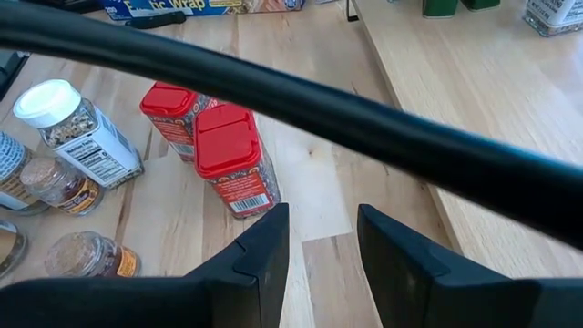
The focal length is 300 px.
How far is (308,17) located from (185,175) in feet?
0.961

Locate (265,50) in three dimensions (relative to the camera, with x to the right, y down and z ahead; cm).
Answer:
(-4.2, -15.8, 40.3)

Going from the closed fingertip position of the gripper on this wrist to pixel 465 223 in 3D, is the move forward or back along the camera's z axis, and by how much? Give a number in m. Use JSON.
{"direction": "forward", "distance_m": 0.083}

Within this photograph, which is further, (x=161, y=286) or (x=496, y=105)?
(x=496, y=105)

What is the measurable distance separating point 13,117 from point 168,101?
32.9cm

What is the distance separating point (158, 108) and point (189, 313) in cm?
24.3

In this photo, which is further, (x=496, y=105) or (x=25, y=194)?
(x=25, y=194)

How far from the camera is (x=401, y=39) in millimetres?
307

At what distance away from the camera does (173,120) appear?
252mm

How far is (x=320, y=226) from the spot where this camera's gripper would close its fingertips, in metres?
0.148

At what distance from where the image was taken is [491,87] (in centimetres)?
25.4

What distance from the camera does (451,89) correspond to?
0.850 feet

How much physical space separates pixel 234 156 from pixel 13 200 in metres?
0.244

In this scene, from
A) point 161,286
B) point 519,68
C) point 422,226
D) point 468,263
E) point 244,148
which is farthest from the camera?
point 519,68

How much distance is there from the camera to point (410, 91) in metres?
0.265

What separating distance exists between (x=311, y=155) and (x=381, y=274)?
217 millimetres

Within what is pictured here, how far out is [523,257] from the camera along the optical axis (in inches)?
6.92

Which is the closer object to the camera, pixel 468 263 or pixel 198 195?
pixel 468 263

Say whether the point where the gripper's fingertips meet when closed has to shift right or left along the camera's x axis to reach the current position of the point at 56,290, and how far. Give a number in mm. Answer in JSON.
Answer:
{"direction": "left", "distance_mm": 39}

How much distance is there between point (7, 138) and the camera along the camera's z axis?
26.9cm

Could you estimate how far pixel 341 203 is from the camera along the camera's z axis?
0.857 ft

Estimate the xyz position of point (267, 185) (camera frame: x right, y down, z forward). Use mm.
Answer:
(-23, 16, 237)

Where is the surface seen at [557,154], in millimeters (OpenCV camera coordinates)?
(188, -8, 211)

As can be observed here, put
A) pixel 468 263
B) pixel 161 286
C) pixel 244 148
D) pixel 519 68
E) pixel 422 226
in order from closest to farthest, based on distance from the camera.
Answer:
pixel 161 286, pixel 468 263, pixel 244 148, pixel 422 226, pixel 519 68

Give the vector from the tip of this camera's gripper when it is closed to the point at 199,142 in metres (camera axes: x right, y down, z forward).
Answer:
(-0.082, -0.035, 0.107)

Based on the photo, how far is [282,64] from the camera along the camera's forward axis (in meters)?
0.382

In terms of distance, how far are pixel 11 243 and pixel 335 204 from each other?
0.298 meters
